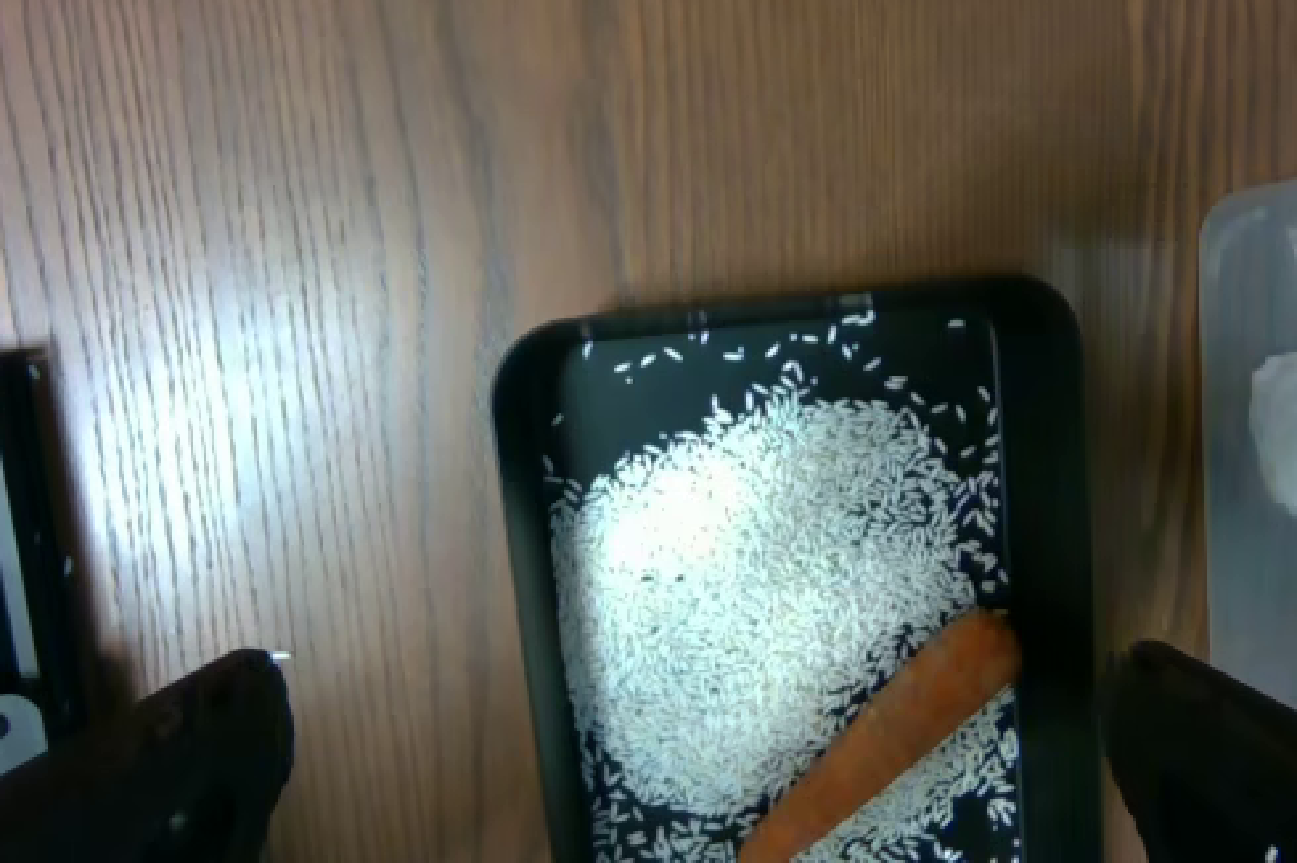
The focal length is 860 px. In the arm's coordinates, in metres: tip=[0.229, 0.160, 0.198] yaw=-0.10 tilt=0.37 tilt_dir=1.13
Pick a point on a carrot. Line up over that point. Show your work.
Carrot: pixel (962, 665)
Where the gripper would land: (608, 423)
Error right in the image ≈ 0.122 m
Error up in the image ≈ -0.083 m
Image right, in the arm's axes = (cos(yaw), sin(yaw)) = (cos(-0.10), sin(-0.10)) = (0.995, -0.100)
Image up, in the arm's axes = (-sin(yaw), cos(yaw)) = (0.100, 0.995)
Move = error right × image right + error up × image up = 0.122 × (0.995, -0.100) + (-0.083) × (0.100, 0.995) = (0.113, -0.095) m
New position = tip + move = (0.229, 0.160) + (0.113, -0.095) = (0.342, 0.065) m
Length of the move = √(0.113² + (-0.095)²) = 0.148 m
Lined up before moving (within 0.02 m)? 0.148 ≥ 0.02, so no
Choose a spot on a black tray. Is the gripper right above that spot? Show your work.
Black tray: pixel (1015, 334)
Where the gripper would land: (608, 423)
Error right in the image ≈ 0.141 m
Error up in the image ≈ 0.032 m
Image right, in the arm's axes = (cos(yaw), sin(yaw)) = (cos(-0.10), sin(-0.10)) = (0.995, -0.100)
Image up, in the arm's axes = (-sin(yaw), cos(yaw)) = (0.100, 0.995)
Move = error right × image right + error up × image up = 0.141 × (0.995, -0.100) + 0.032 × (0.100, 0.995) = (0.143, 0.018) m
New position = tip + move = (0.229, 0.160) + (0.143, 0.018) = (0.372, 0.178) m
Length of the move = √(0.143² + 0.018²) = 0.144 m
Lined up (within 0.02 m)? 0.144 ≥ 0.02, so no
